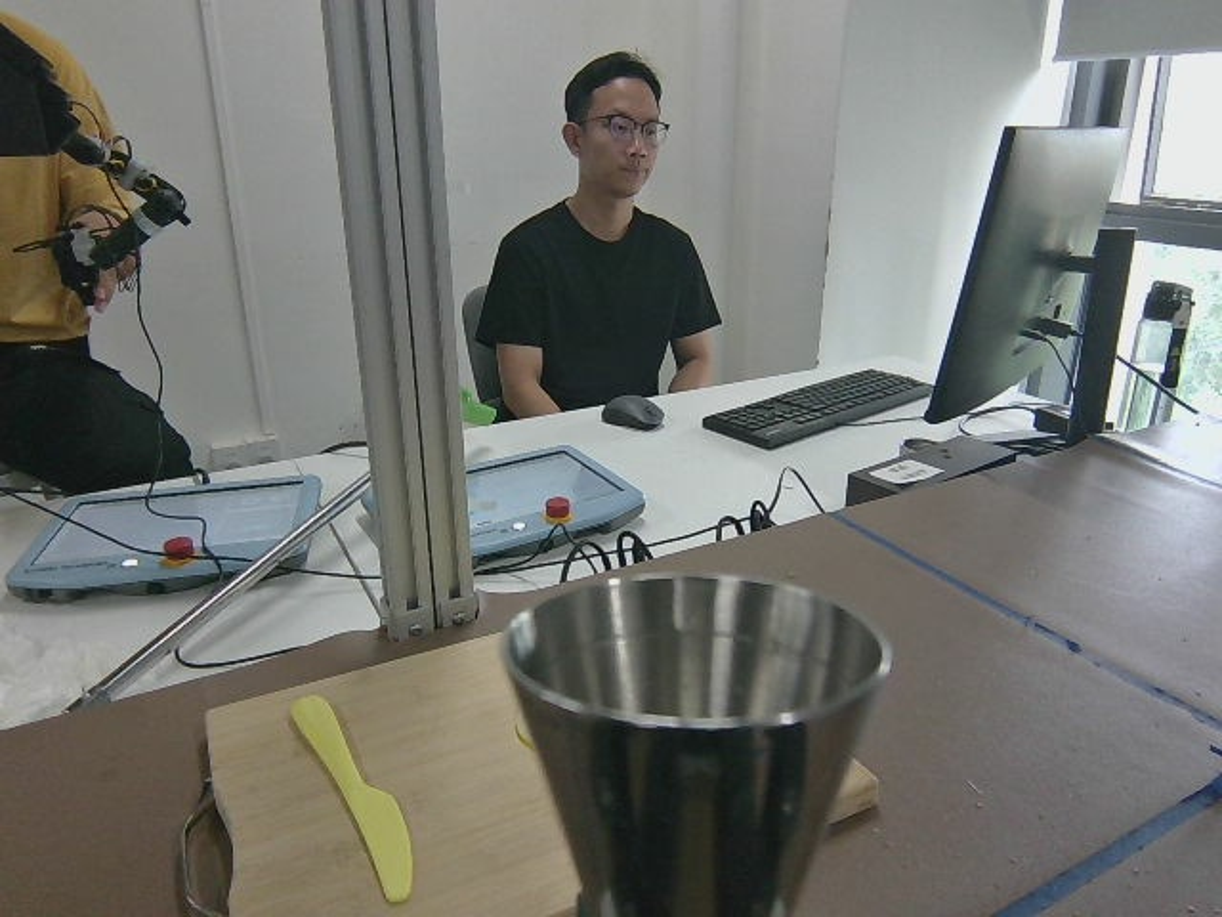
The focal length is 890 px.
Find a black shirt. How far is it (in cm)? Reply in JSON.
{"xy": [604, 306], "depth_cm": 181.3}
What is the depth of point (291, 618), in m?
0.88
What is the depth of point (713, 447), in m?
1.32
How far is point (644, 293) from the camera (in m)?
1.84
